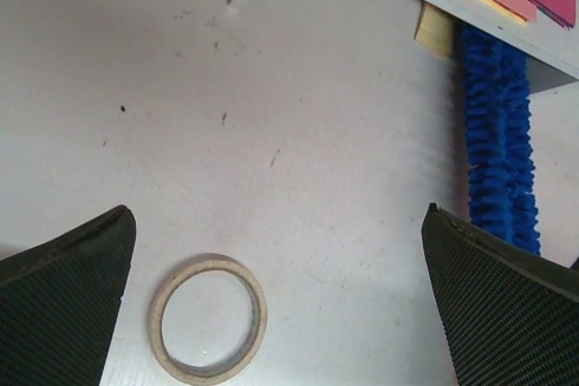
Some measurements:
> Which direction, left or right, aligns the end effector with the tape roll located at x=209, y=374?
left
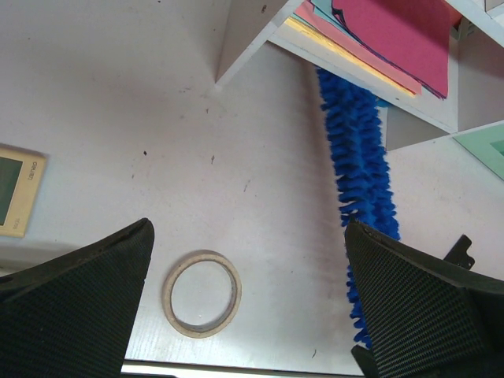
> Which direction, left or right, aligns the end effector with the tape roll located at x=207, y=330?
left
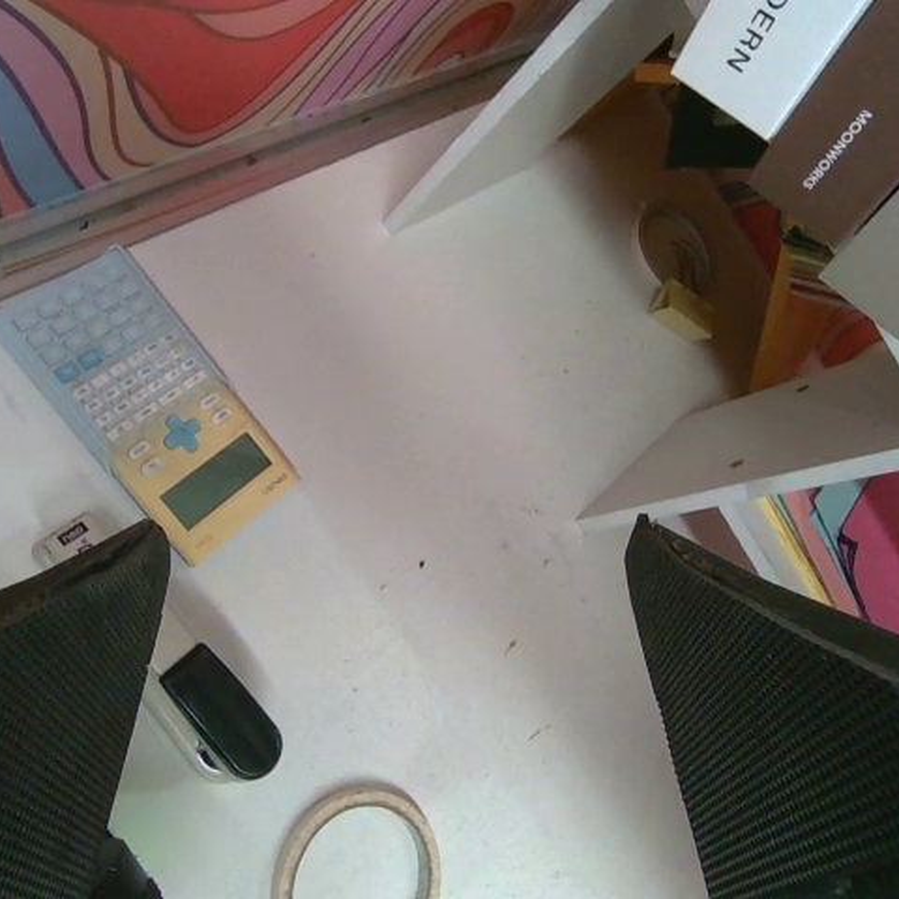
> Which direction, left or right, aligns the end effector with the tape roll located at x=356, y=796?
left
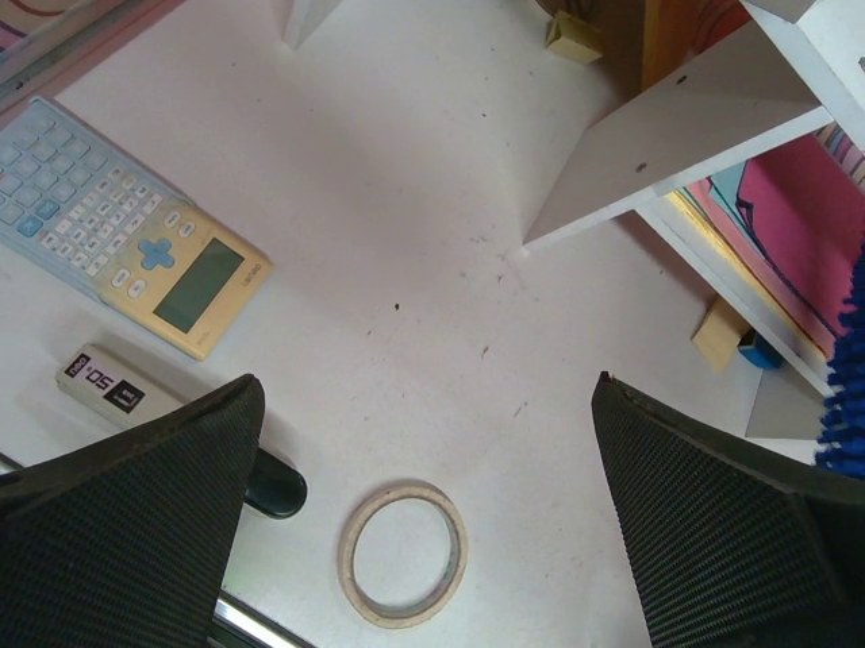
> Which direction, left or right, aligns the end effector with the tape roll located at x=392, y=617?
left
